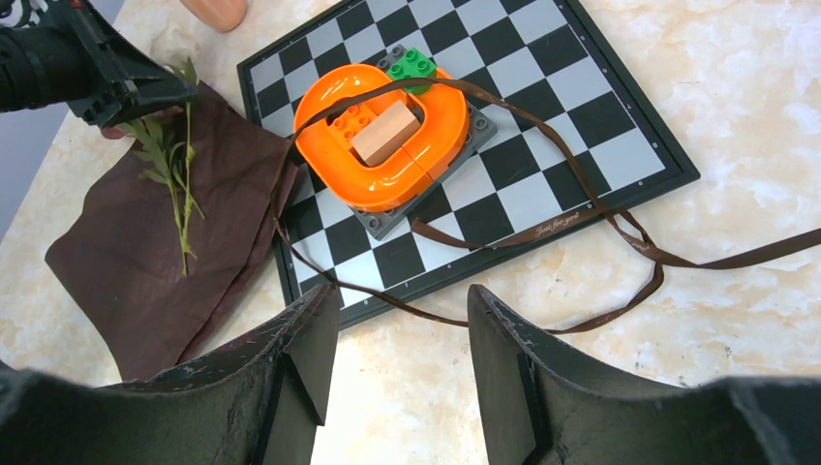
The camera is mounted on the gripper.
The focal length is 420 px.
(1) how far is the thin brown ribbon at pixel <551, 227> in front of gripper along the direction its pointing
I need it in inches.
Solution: around 4.1 inches
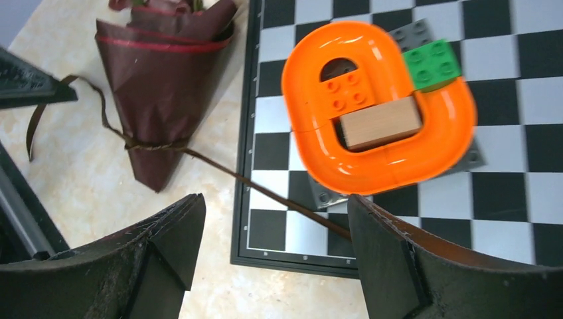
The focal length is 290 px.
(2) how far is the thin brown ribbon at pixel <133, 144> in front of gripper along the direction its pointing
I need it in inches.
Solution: around 4.3 inches
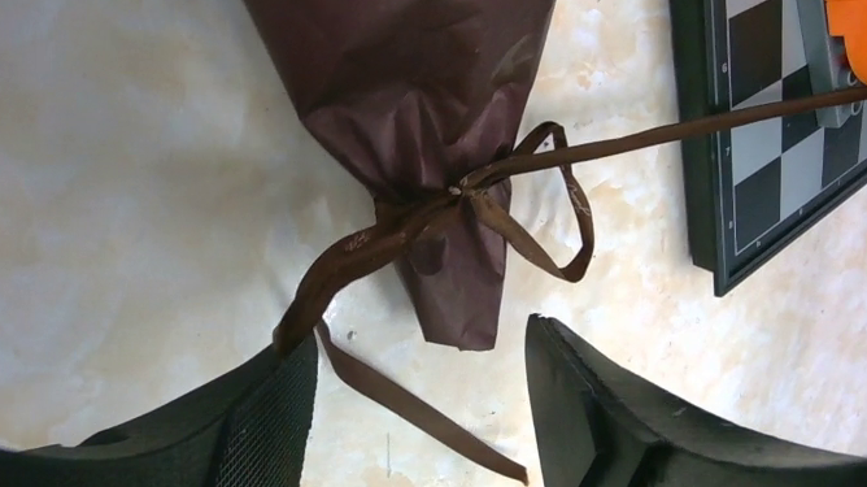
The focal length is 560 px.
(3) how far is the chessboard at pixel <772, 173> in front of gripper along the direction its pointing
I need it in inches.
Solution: around 4.5 inches
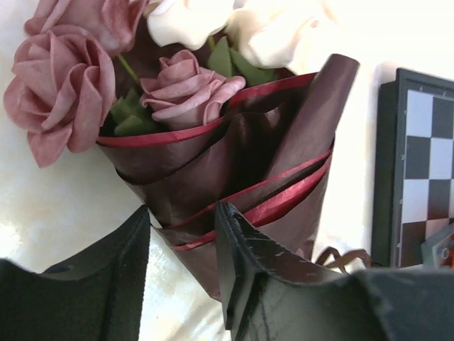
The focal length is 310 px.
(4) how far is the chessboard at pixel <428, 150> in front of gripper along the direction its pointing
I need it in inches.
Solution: around 3.8 inches
